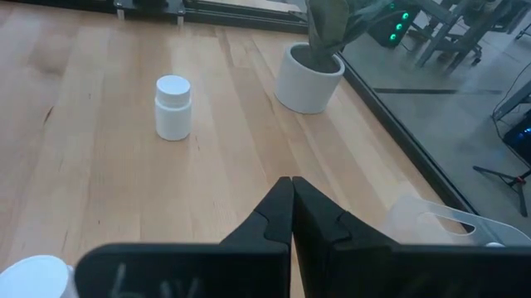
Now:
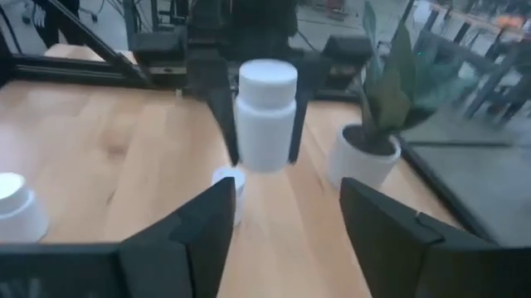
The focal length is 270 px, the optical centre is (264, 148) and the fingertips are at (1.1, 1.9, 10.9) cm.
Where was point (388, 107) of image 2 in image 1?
[329, 17]
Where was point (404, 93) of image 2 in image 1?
[344, 0]
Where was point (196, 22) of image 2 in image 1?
out of view
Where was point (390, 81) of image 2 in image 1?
out of view
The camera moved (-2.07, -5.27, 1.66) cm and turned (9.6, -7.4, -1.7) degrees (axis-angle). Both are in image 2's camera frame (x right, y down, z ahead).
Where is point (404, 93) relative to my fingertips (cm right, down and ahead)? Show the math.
Match in image 1: (344, 0)
Lens distortion: small
Corrected for the turn = (344, 0) rotated by (-9.6, 7.4, 1.7) degrees = (380, 52)
Disparity in y = 52 − 93 = -41 px
Pixels from centre = 52 − 148 = -96 px
Depth = (focal length × move down − pixels from centre × move ahead) / disparity = (270 × (-5.27) − (-96) × 1.66) / (-41) = (-1422.9 − (-159.36)) / (-41) = -1263.54 / (-41) = 30.8 cm
Right of the camera = (x − centre x) × depth / focal length = (404 − 264) × 30.8 / 270 = 16.0 cm
Down from the camera = (y − centre y) × depth / focal length = (93 − 148) × 30.8 / 270 = -6.3 cm
From the fingertips = (right, down, depth) − fingertips = (16.0, -6.3, 30.8) − (1.1, 1.9, 10.9) = (14.9, -8.2, 19.9) cm
Between the fingers? no
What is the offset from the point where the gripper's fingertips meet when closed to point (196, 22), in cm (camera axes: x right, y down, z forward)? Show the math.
Match in image 1: out of view, so can't triangulate
Depth by eye ≈ 19.2 cm
Right of the camera ≈ -4.9 cm
Down from the camera ≈ -9.1 cm
From the fingertips = (right, down, depth) − fingertips = (-4.9, -9.1, 19.2) − (1.1, 1.9, 10.9) = (-6.0, -11.0, 8.3) cm
Between the fingers? no
